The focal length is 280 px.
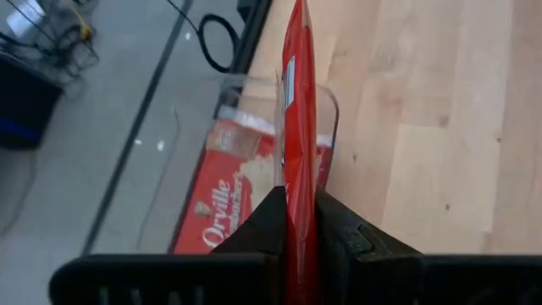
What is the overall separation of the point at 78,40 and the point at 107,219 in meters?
1.423

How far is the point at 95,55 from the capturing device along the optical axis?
193.8 centimetres

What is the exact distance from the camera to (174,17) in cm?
179.2

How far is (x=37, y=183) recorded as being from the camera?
67.42 inches

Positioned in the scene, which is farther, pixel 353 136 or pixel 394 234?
pixel 353 136

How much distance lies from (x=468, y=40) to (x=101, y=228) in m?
1.689

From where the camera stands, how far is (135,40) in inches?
72.65

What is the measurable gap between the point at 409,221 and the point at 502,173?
0.316 ft

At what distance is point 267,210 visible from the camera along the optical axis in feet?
0.270

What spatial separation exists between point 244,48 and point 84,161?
1677 mm

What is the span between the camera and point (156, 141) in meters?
1.509

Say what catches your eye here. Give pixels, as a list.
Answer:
- clear basket (326,107)
- red popcorn bag (222,211)

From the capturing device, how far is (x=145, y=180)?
1.449 meters

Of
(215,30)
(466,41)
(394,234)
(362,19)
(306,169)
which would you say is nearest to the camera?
(306,169)

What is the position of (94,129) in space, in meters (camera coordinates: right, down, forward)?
(-1.118, -0.162, 1.702)

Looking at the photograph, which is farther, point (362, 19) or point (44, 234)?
point (44, 234)

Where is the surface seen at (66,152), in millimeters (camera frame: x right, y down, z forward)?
(-1308, -14, 1718)

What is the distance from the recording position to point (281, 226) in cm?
7.2
